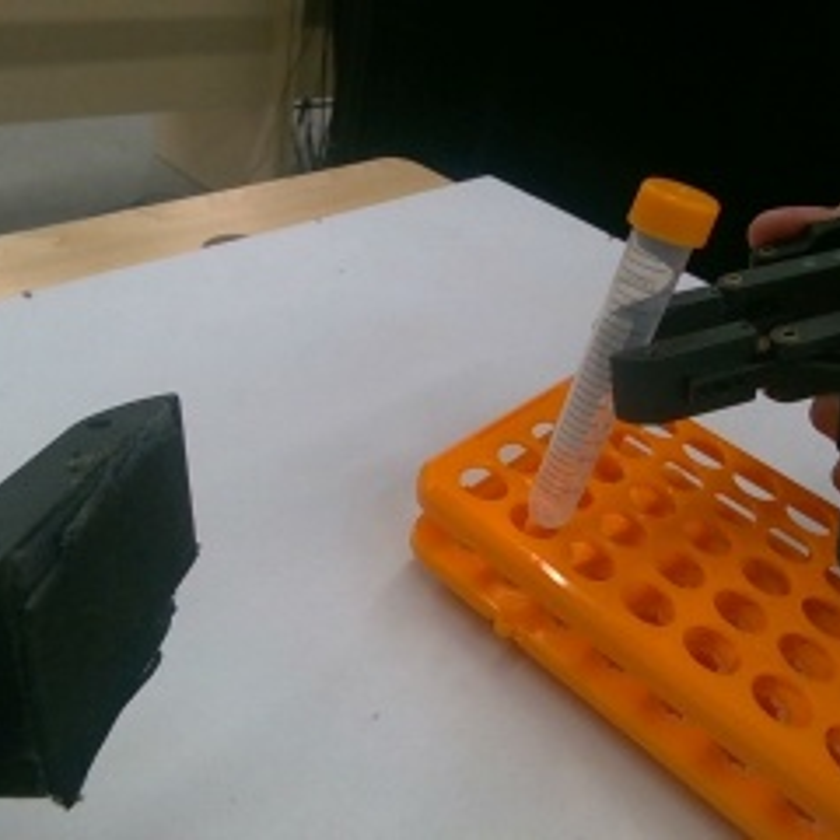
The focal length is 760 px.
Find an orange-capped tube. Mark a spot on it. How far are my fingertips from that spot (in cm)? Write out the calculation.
Where the fingertips would meet: pixel (505, 463), depth ≈ 11.2 cm
Orange-capped tube: pixel (670, 218), depth ≈ 19.2 cm
Forward = object depth − fingertip depth = 19.2 − 11.2 = 8.0 cm
Right of the fingertips ≈ 4.9 cm
Down from the fingertips ≈ -5.7 cm
Straight-line distance = √(forward² + right² + down²) = √(8.0² + 4.9² + (-5.7)²) = 11.0 cm
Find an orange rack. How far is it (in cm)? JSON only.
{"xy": [680, 603], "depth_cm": 23.7}
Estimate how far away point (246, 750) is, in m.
0.22
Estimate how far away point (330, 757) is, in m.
0.23
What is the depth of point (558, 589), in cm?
23.6
